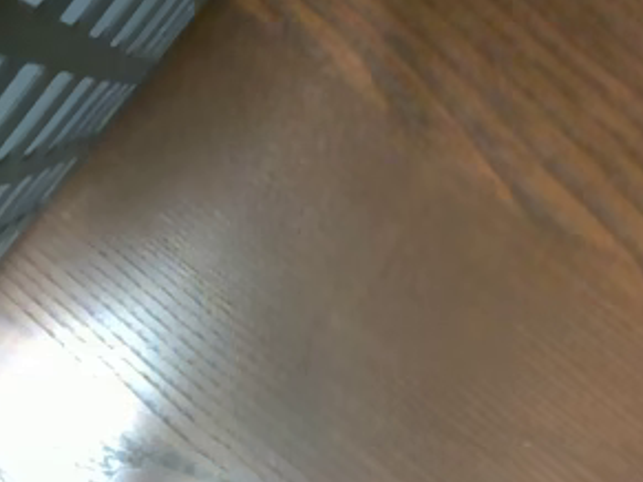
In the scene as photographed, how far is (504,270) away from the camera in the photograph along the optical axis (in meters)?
0.338

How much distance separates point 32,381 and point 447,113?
23.2 cm

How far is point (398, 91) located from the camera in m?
0.327

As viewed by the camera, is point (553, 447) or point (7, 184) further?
point (553, 447)

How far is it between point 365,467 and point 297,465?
0.033 metres

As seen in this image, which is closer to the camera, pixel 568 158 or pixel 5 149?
pixel 5 149

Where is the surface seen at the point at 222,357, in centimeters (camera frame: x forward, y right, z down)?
(33.7, -4.8, 5.5)

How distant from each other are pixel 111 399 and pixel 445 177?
0.188 metres

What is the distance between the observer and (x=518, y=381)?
0.344 m

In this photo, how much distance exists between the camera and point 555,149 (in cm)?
33.3

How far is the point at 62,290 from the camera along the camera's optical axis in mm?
330

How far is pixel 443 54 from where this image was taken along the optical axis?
1.071 feet

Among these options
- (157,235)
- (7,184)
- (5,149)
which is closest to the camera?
(5,149)

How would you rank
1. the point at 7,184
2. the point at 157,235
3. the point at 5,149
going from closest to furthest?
the point at 5,149, the point at 7,184, the point at 157,235

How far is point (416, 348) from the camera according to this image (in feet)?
1.118

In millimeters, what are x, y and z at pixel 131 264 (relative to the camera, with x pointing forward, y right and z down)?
(330, -90, 11)

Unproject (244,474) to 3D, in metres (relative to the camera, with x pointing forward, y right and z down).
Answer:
(0.344, -0.038, 0.114)

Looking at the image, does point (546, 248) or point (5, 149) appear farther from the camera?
point (546, 248)

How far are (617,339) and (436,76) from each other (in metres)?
0.146

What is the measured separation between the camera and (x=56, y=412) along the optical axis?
33.7cm

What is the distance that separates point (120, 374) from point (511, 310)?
7.32 inches

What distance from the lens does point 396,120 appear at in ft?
1.078

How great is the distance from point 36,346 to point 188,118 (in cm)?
13.2
